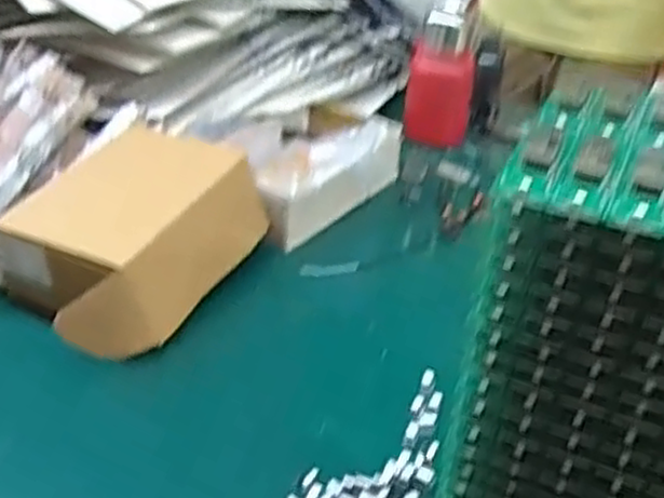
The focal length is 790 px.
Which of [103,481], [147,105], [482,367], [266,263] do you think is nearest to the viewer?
[482,367]

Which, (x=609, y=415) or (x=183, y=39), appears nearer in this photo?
(x=609, y=415)

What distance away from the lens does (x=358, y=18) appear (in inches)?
48.03

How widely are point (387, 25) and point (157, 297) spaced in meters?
0.727

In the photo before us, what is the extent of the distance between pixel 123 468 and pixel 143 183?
0.324 metres

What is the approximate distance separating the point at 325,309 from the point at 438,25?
430 millimetres

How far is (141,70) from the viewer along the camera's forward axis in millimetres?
966

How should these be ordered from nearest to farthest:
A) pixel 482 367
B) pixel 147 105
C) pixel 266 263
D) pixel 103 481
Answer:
pixel 482 367 → pixel 103 481 → pixel 266 263 → pixel 147 105

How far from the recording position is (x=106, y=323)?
648mm

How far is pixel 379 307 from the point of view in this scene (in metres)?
0.825

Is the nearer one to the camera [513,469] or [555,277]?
[555,277]

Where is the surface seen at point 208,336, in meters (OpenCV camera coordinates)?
(-0.116, 0.082, 0.739)

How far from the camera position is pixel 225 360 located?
2.374 ft

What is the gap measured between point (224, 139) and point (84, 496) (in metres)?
0.475

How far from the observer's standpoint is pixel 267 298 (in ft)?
2.609

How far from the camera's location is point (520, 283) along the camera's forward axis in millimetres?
342

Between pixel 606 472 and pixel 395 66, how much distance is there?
93.7 cm

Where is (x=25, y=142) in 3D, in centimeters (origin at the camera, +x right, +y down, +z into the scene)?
(-32.8, -11.4, 82.7)

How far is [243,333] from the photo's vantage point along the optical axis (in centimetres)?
75.6

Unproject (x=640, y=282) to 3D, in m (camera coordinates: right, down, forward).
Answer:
(0.120, 0.013, 0.317)

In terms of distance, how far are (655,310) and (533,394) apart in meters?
0.070

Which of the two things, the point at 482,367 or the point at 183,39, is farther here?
the point at 183,39

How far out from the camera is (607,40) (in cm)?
143.8
